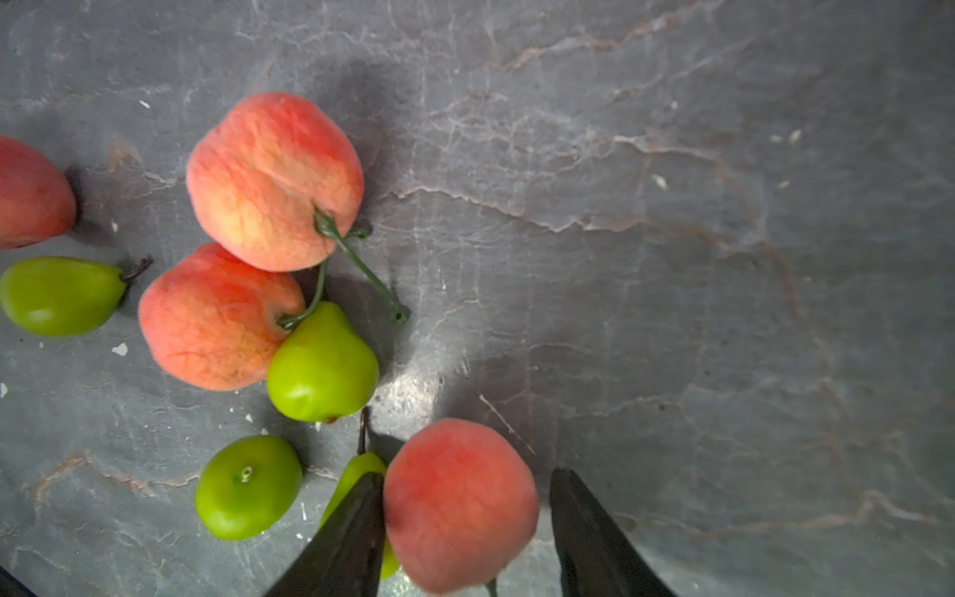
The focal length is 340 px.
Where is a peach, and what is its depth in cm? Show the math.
Location: (462, 508)
Edges: (394, 549), (521, 459)
Apparent span = √((521 − 394)² + (549 − 459)²) = 156 px
Real span ≈ 3.7 cm
Depth = focal length × real span / apparent span = 340 × 3.7 / 156 = 8.1 cm
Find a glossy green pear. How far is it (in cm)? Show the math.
Location: (323, 369)
Edges: (288, 337), (358, 411)
Apparent span = √((358 − 288)² + (411 − 337)²) = 102 px
Real span ≈ 2.8 cm
Depth = focal length × real span / apparent span = 340 × 2.8 / 102 = 9.3 cm
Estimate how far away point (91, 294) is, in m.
0.136
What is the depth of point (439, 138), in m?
0.100
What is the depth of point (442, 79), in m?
0.098
